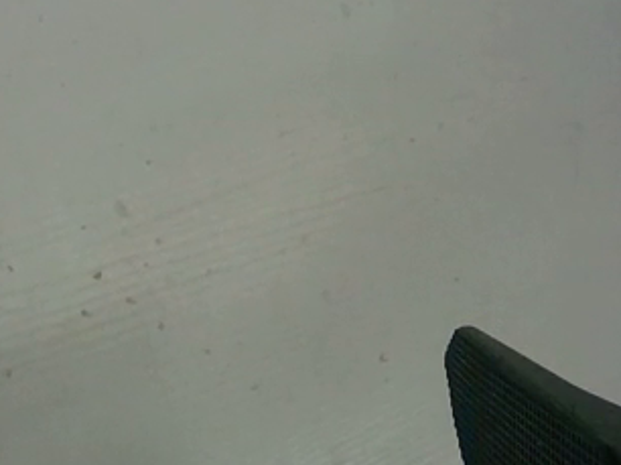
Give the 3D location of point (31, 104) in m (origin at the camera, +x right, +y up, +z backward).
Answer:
(-0.113, 0.052, -0.312)

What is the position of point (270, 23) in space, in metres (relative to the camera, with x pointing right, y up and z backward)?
(-0.018, 0.094, -0.359)

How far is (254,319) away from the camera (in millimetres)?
319

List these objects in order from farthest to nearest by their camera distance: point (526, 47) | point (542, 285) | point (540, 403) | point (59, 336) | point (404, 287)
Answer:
point (526, 47), point (542, 285), point (404, 287), point (59, 336), point (540, 403)

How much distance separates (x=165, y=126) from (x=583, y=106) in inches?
8.27

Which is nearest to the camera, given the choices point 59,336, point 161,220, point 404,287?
point 59,336

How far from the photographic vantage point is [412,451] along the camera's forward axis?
1.073 ft

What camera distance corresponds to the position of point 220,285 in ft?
1.040

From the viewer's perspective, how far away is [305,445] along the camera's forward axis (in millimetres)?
312

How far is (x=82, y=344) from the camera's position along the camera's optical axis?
29.4 centimetres

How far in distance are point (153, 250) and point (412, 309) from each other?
114 mm

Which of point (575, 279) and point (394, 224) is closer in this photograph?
point (394, 224)

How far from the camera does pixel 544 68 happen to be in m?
0.403

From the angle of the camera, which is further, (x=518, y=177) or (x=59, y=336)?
(x=518, y=177)

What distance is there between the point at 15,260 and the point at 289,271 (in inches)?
4.32

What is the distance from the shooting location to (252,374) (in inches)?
12.30

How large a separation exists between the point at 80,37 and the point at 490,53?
19.5cm

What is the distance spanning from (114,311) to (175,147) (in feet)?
0.242

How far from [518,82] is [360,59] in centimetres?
8.3

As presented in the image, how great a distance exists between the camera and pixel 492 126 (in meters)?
0.383

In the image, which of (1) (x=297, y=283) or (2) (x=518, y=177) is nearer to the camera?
(1) (x=297, y=283)

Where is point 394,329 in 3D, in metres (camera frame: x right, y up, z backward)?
(0.035, -0.041, -0.339)

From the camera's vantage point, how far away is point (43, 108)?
12.33 inches
